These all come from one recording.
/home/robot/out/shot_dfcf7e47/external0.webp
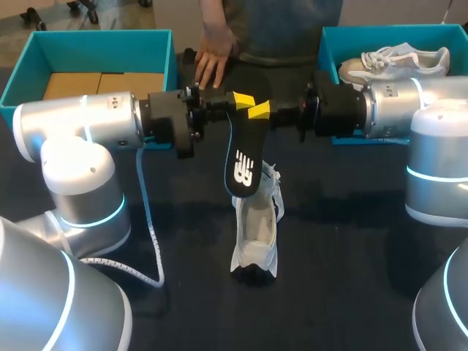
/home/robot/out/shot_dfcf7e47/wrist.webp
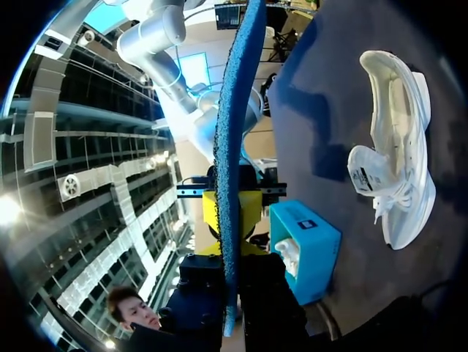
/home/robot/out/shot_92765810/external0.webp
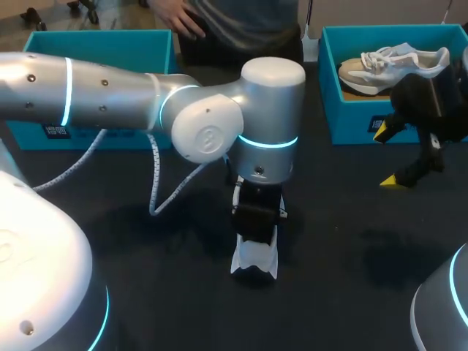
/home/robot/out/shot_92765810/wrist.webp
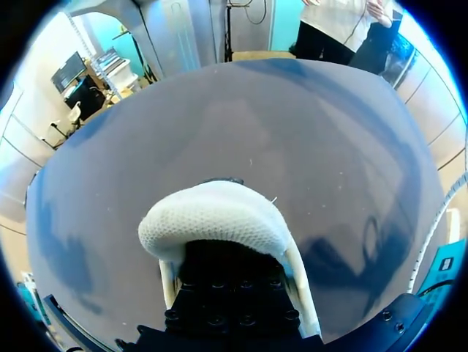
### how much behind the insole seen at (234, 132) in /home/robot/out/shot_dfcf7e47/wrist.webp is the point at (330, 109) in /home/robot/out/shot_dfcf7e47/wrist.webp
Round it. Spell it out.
One foot

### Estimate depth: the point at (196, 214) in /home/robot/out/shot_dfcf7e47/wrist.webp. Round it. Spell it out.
Nine feet

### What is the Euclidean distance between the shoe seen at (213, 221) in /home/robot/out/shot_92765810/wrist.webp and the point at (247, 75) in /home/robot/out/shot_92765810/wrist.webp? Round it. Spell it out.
One foot

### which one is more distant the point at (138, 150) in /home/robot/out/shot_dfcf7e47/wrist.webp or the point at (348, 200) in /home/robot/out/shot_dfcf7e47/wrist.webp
The point at (138, 150) in /home/robot/out/shot_dfcf7e47/wrist.webp

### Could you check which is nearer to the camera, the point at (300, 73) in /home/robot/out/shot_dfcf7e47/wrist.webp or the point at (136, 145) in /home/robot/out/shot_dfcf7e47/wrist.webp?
The point at (300, 73) in /home/robot/out/shot_dfcf7e47/wrist.webp

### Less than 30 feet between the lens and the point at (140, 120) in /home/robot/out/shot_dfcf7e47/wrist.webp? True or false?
True

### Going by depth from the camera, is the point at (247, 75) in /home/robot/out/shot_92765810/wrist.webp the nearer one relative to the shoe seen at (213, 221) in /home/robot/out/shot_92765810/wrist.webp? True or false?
False

